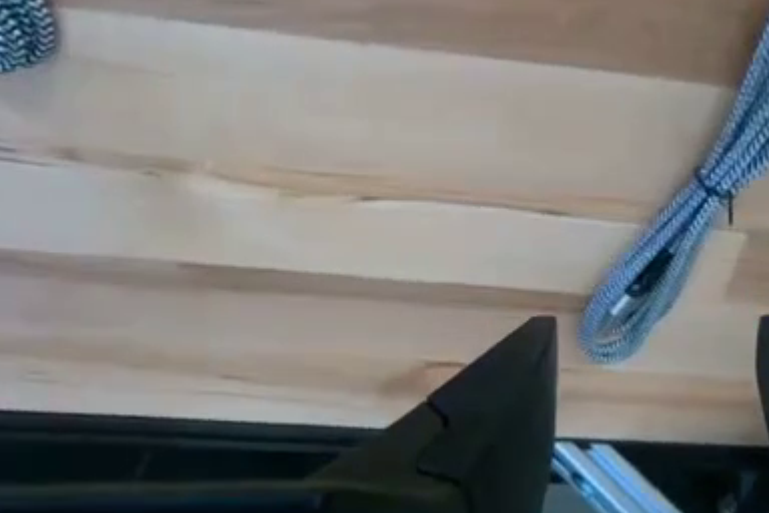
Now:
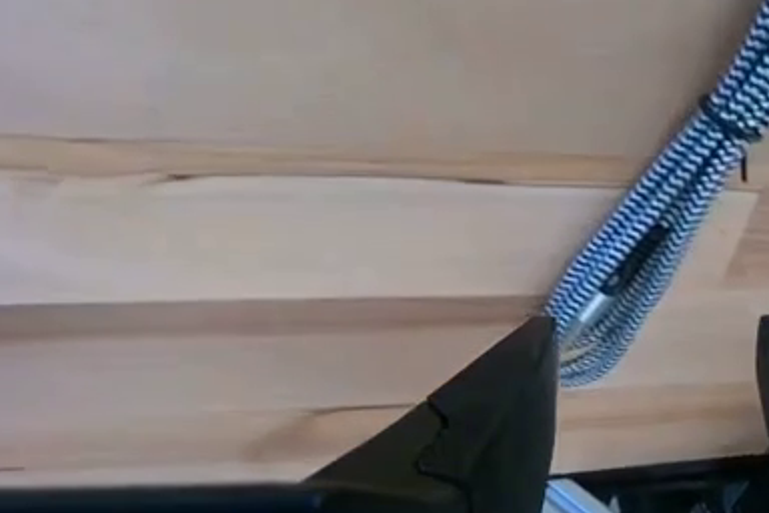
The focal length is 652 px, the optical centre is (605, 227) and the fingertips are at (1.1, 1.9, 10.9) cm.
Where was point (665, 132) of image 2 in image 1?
[675, 188]
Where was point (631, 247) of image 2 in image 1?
[646, 264]
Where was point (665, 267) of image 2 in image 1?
[674, 281]
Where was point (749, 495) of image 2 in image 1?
[760, 484]
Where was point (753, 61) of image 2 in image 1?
[725, 148]
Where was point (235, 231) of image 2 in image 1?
[394, 234]
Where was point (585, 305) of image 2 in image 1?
[615, 303]
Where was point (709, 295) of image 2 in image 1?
[714, 306]
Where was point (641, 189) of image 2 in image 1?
[655, 226]
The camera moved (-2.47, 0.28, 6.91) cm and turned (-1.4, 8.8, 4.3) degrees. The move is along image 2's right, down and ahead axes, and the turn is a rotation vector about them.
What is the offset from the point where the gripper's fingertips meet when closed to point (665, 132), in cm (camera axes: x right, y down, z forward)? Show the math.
Same point in image 1: (675, 188)
Lens distortion: small
With the camera's turn undone = (675, 188) rotated by (1.4, -8.8, -4.3) degrees = (571, 171)
Disparity in x = 571 - 665 = -94 px
Pixels from centre = 571 - 605 = -34 px
Depth = (focal length * move right - pixels from centre * move ahead) / disparity = (652 * (-2.47) - (-34) * 6.91) / (-94) = (-1610.44 - (-234.94)) / (-94) = -1375.5 / (-94) = 14.6 cm
Right of the camera = (x - centre x) * depth / focal length = (665 - 605) * 14.6 / 652 = 1.3 cm
Down from the camera = (y - centre y) * depth / focal length = (132 - 227) * 14.6 / 652 = -2.1 cm
From the fingertips = (right, down, depth) - fingertips = (1.3, -2.1, 14.6) - (1.1, 1.9, 10.9) = (0.2, -4.0, 3.7) cm
If I closed now, would that point be between the fingertips? no
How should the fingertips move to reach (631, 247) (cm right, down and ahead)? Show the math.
Same point in image 1: (646, 264)
Lens distortion: small
With the camera's turn undone = (646, 264) rotated by (1.4, -8.8, -4.3) degrees = (548, 249)
Disparity in x = 548 - 631 = -83 px
Pixels from centre = 548 - 605 = -57 px
Depth = (focal length * move right - pixels from centre * move ahead) / disparity = (652 * (-2.47) - (-57) * 6.91) / (-83) = (-1610.44 - (-393.87)) / (-83) = -1216.57 / (-83) = 14.7 cm
Right of the camera = (x - centre x) * depth / focal length = (631 - 605) * 14.7 / 652 = 0.6 cm
Down from the camera = (y - centre y) * depth / focal length = (247 - 227) * 14.7 / 652 = 0.5 cm
From the fingertips = (right, down, depth) - fingertips = (0.6, 0.5, 14.7) - (1.1, 1.9, 10.9) = (-0.5, -1.4, 3.8) cm
If I closed now, would that point be between the fingertips? no
